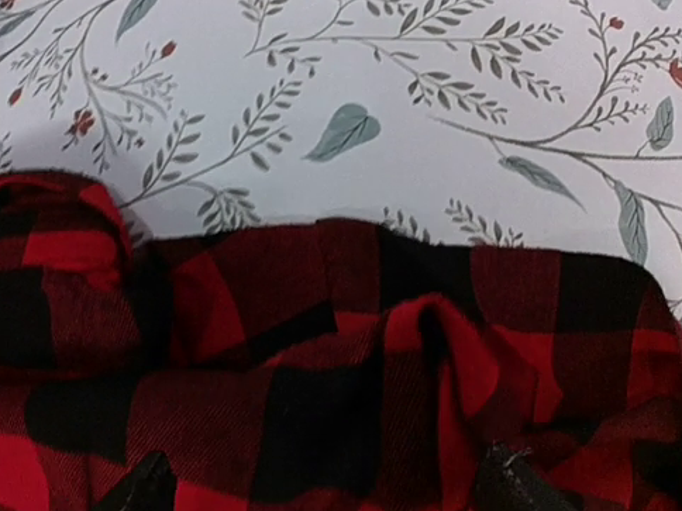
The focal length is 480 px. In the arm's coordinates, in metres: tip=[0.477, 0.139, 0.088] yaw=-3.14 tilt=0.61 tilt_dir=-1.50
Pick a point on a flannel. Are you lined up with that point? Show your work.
Flannel: pixel (324, 375)
Where the gripper would land if lowered straight down: (336, 403)
Gap right in the image: about -0.002 m
Gap up in the image: about 0.018 m
Image right, in the arm's axes = (cos(yaw), sin(yaw)) = (cos(-3.14), sin(-3.14)) = (-1.000, -0.002)
Image up, in the arm's axes = (-sin(yaw), cos(yaw)) = (0.002, -1.000)
Move = gap right * image right + gap up * image up = -0.002 * (-1.000, -0.002) + 0.018 * (0.002, -1.000) = (0.002, -0.018) m
New position = tip + move = (0.477, 0.139) + (0.002, -0.018) = (0.479, 0.121) m
Length of the move = sqrt(0.002^2 + (-0.018)^2) = 0.018 m
Lined up (within 0.02 m)? 0.018 < 0.02, so yes
